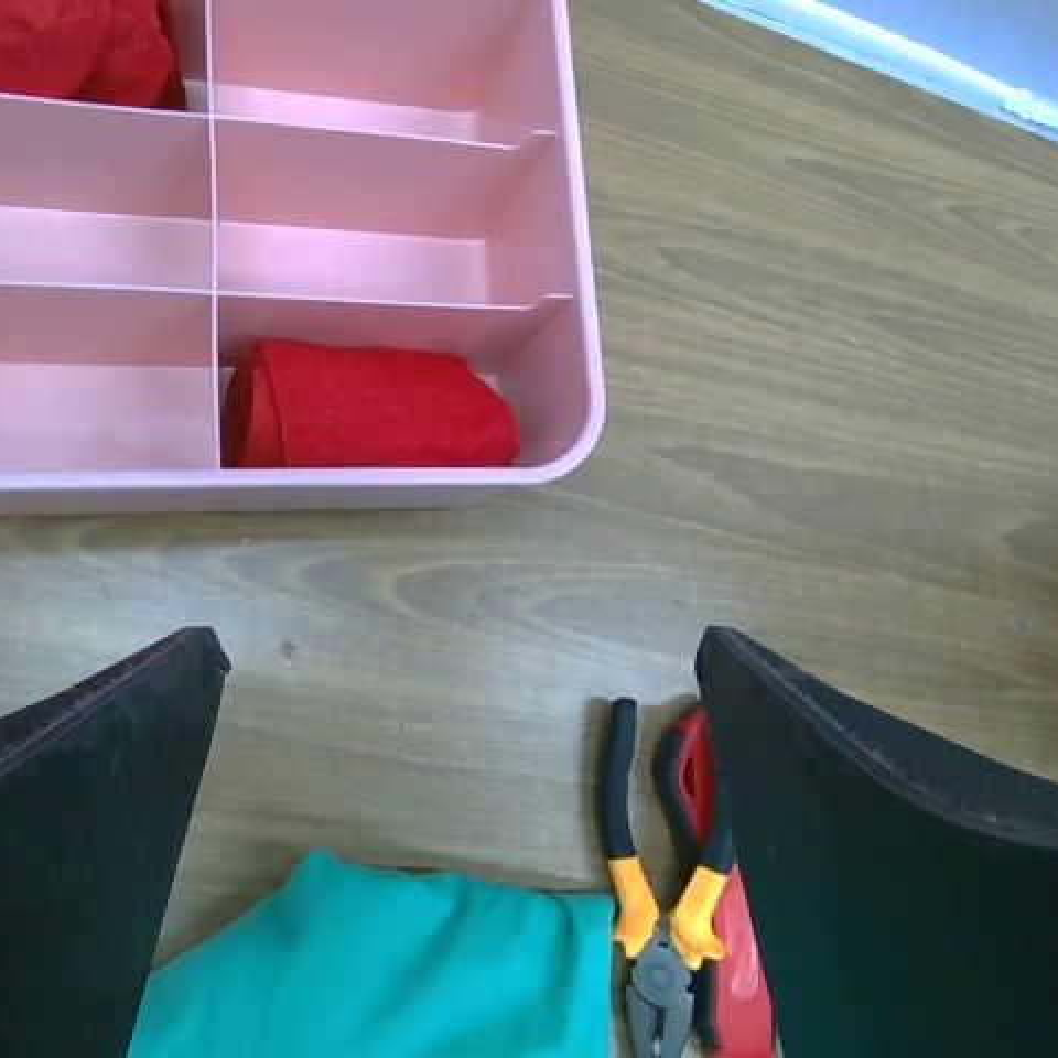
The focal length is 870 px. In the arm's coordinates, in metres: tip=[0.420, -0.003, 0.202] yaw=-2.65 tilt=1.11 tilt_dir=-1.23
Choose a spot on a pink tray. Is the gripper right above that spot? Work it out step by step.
Pink tray: at (27, 285)
Going straight down, the gripper lands at: (327, 690)
Gap right in the image ≈ -0.100 m
Gap up in the image ≈ 0.112 m
Image right, in the arm's axes = (cos(yaw), sin(yaw)) = (cos(-2.65), sin(-2.65)) = (-0.882, -0.472)
Image up, in the arm's axes = (-sin(yaw), cos(yaw)) = (0.472, -0.882)
Move = gap right * image right + gap up * image up = -0.100 * (-0.882, -0.472) + 0.112 * (0.472, -0.882) = (0.141, -0.052) m
Target = tip + move = (0.420, -0.003) + (0.141, -0.052) = (0.561, -0.055) m
Distance to move = sqrt(0.141^2 + (-0.052)^2) = 0.150 m
Lined up (within 0.02 m)? 0.150 >= 0.02, so no
